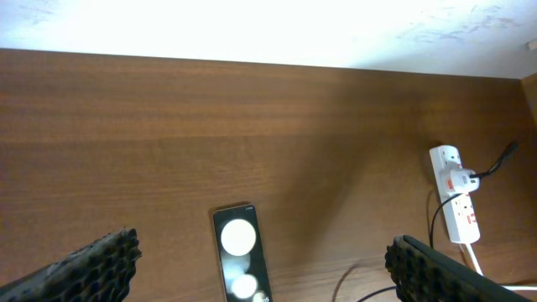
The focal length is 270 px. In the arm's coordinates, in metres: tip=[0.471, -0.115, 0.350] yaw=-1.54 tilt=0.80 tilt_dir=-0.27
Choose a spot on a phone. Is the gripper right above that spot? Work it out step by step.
Phone: at (243, 268)
Where the gripper would land: (200, 237)
Offset right in the image ≈ 0.071 m
Offset up in the image ≈ -0.045 m
Image right, in the arm's axes = (cos(yaw), sin(yaw)) = (cos(-1.54), sin(-1.54)) = (0.031, -1.000)
Image up, in the arm's axes = (-sin(yaw), cos(yaw)) = (1.000, 0.031)
Move = offset right · image right + offset up · image up = 0.071 · (0.031, -1.000) + (-0.045) · (1.000, 0.031) = (-0.043, -0.072) m
New position = tip + move = (0.471, -0.115) + (-0.043, -0.072) = (0.428, -0.187) m
Length of the move = √((-0.043)² + (-0.072)²) = 0.084 m
Lined up (within 0.02 m)? 0.084 ≥ 0.02, so no
